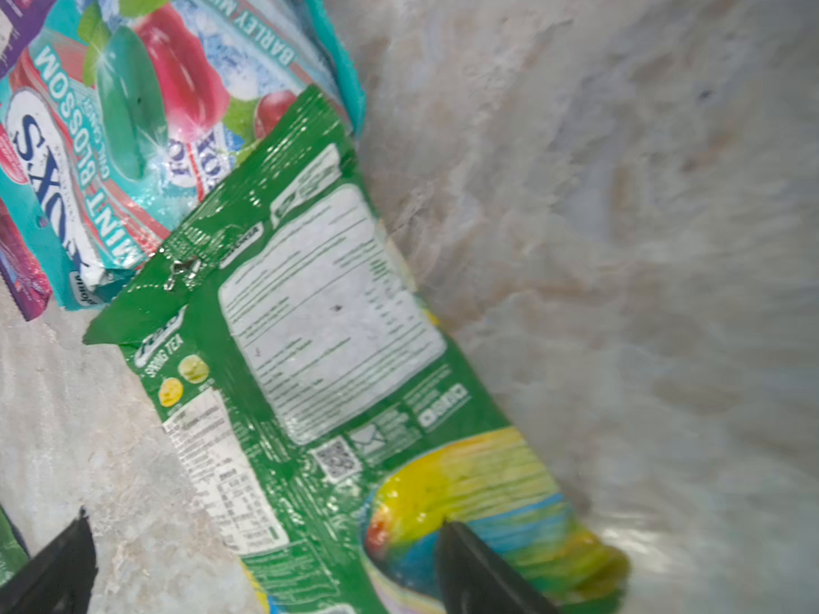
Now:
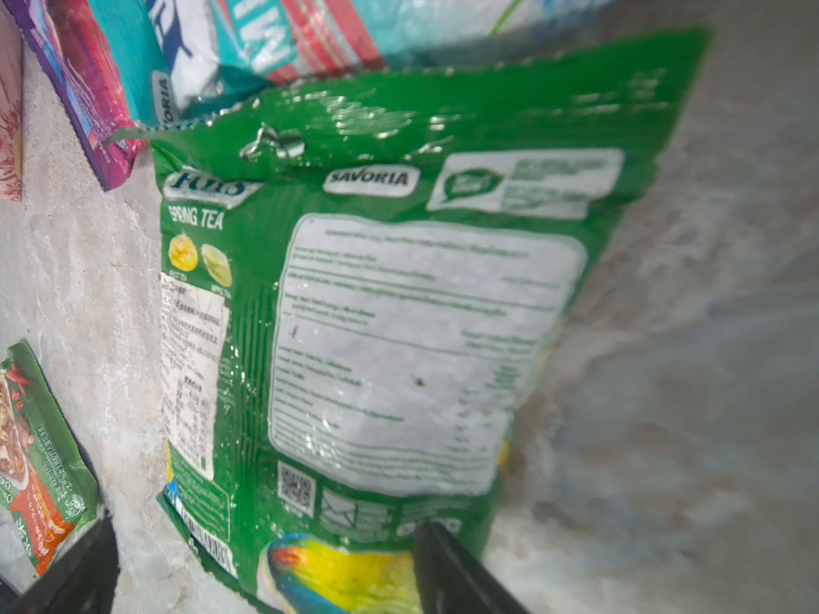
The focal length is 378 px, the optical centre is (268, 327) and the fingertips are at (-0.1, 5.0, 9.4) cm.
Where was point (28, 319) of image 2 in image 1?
out of view
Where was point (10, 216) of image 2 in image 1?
out of view
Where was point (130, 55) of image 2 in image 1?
[52, 264]
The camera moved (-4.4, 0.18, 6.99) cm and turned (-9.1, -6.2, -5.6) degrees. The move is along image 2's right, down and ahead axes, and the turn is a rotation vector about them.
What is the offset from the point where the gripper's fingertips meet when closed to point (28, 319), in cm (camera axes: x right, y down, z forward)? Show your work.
Match in image 1: out of view, so can't triangulate
Depth by eye ≈ 25.4 cm
Right of the camera = (x - centre x) · depth / focal length = (28 - 268) · 25.4 / 378 = -16.1 cm
Down from the camera = (y - centre y) · depth / focal length = (319 - 327) · 25.4 / 378 = -0.5 cm
From the fingertips = (right, down, depth) - fingertips = (-16.1, -0.5, 25.4) - (-0.1, 5.0, 9.4) = (-16.0, -5.5, 16.0) cm
Between the fingers? no
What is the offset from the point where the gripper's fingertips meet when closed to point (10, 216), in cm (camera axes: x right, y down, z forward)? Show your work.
Match in image 1: out of view, so can't triangulate
Depth by eye ≈ 24.6 cm
Right of the camera ≈ -16.7 cm
Down from the camera ≈ -6.8 cm
From the fingertips = (right, down, depth) - fingertips = (-16.7, -6.8, 24.6) - (-0.1, 5.0, 9.4) = (-16.6, -11.8, 15.2) cm
Between the fingers? no
